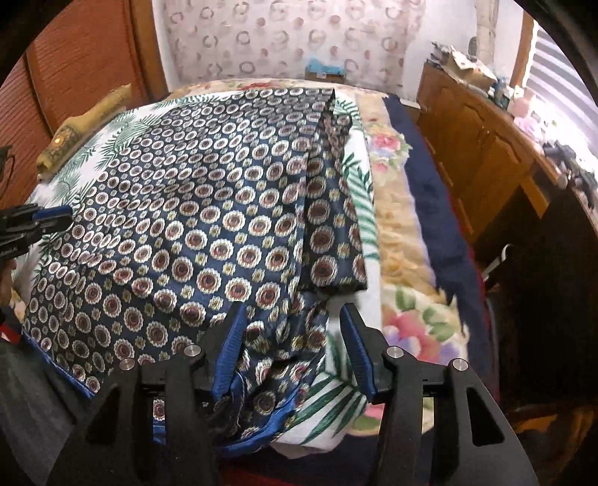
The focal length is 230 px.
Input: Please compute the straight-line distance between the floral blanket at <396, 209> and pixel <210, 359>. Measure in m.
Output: 0.57 metres.
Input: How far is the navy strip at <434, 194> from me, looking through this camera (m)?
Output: 0.58 metres.
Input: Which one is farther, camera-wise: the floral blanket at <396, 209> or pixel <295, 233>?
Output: The floral blanket at <396, 209>.
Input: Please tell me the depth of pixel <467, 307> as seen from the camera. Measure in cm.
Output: 39 centimetres.
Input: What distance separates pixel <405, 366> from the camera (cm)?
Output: 7 centimetres.
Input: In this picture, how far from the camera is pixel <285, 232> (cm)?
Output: 15 centimetres.
